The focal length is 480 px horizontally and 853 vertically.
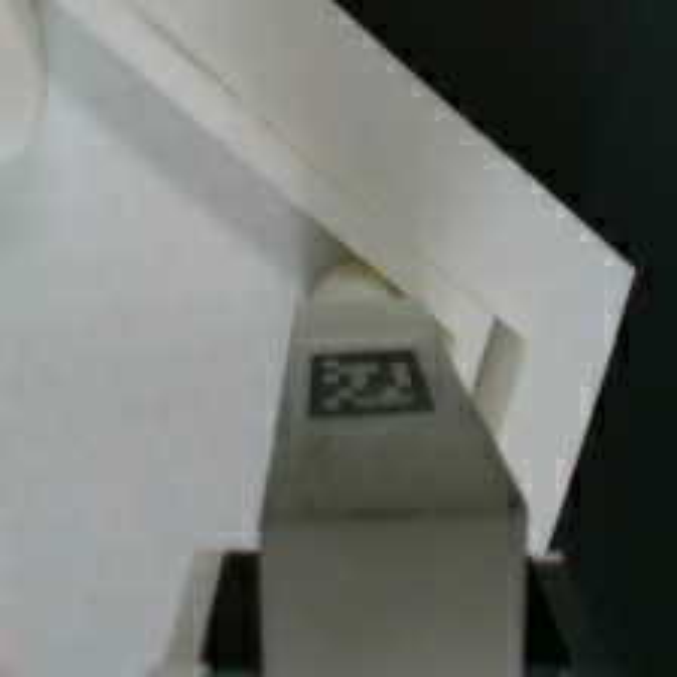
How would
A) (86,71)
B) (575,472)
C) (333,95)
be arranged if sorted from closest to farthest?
(333,95), (86,71), (575,472)

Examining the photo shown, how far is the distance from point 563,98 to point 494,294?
0.154 ft

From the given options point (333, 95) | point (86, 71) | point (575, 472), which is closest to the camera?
point (333, 95)

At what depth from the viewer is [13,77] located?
11.7cm

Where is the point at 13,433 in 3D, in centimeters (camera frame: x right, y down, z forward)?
(-10.1, 1.7, 14.6)

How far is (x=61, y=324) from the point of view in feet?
0.463

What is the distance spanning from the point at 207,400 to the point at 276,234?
1.40 inches

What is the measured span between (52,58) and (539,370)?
13.8 centimetres

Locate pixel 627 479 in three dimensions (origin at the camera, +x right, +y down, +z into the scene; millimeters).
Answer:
(90, 26, 152)

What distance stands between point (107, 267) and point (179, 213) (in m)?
0.023

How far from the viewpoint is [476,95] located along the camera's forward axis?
0.448 feet

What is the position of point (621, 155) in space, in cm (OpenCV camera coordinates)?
(8.1, -2.9, 13.9)

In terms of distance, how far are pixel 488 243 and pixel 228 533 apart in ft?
0.300

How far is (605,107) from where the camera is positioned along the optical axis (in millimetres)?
137

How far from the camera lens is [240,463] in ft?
0.478

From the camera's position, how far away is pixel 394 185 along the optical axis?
0.111 meters

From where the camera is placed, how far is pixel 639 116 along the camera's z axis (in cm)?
13.8

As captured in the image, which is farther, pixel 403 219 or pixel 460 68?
pixel 460 68

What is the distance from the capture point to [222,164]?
0.134 meters

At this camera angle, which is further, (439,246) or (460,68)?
(460,68)

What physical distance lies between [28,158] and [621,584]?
0.196m

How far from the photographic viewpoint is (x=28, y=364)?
14.3 cm

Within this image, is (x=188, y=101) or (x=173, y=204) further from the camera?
(x=173, y=204)
